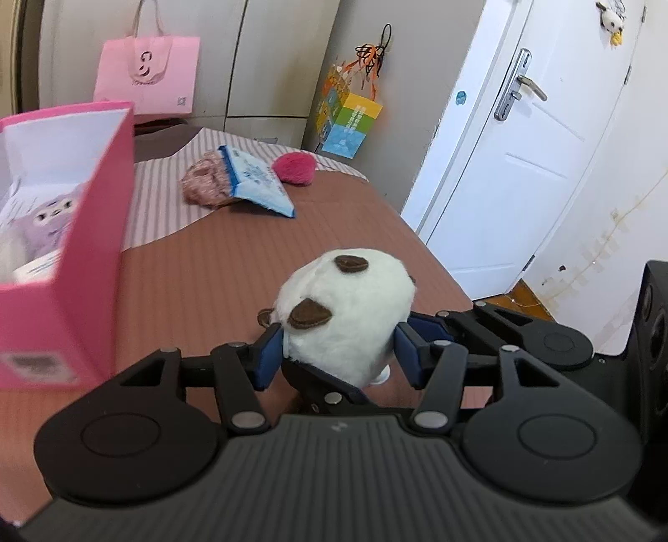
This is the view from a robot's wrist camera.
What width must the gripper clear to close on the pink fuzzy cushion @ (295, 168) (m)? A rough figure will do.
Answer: ~0.06 meters
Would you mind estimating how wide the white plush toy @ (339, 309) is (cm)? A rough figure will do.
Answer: ~6 centimeters
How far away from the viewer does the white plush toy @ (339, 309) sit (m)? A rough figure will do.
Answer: ~0.14 meters
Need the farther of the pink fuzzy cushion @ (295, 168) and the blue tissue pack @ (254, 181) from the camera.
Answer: the pink fuzzy cushion
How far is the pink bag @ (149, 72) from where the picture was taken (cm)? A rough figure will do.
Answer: ~66 centimeters
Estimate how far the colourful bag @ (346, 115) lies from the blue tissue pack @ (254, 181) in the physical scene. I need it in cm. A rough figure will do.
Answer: ~55 centimeters
